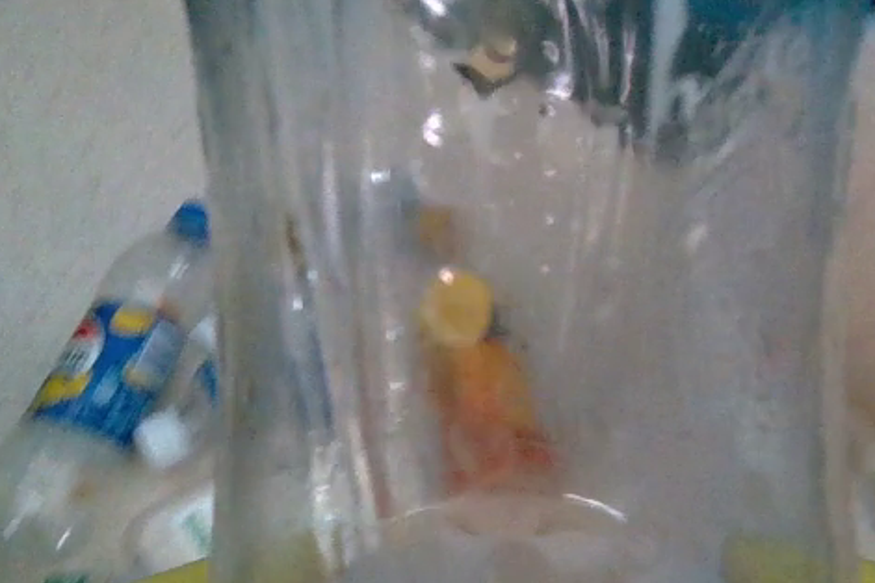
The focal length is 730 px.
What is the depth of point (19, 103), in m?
0.559
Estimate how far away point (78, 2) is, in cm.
62.8
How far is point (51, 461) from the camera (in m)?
0.372
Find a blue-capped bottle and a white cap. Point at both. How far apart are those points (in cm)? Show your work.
Blue-capped bottle: pixel (36, 496), depth ≈ 36.8 cm
White cap: pixel (160, 437), depth ≈ 39.9 cm
Offset across the image ≈ 5.5 cm
Depth offset = 39.9 - 36.8 = 3.1 cm
Straight-line distance = sqrt(offset across the image^2 + depth offset^2) = sqrt(5.5^2 + 3.1^2) = 6.3 cm
